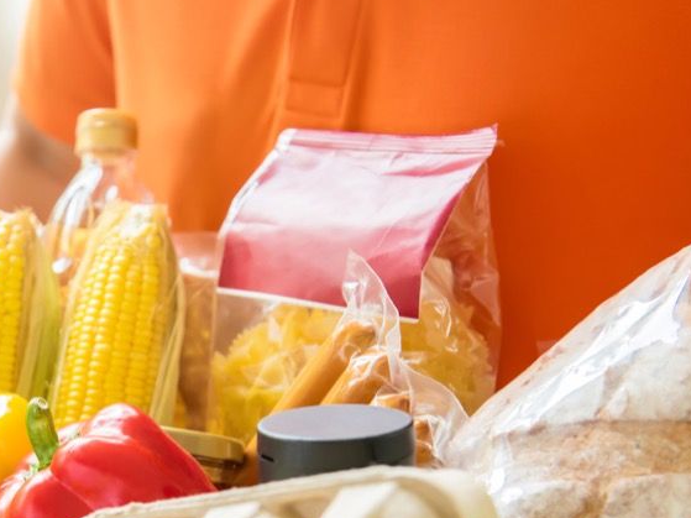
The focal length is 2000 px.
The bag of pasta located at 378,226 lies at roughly 780 millimeters from the camera.
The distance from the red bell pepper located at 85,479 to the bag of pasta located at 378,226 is 169 millimeters.
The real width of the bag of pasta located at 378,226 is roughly 126 millimeters.
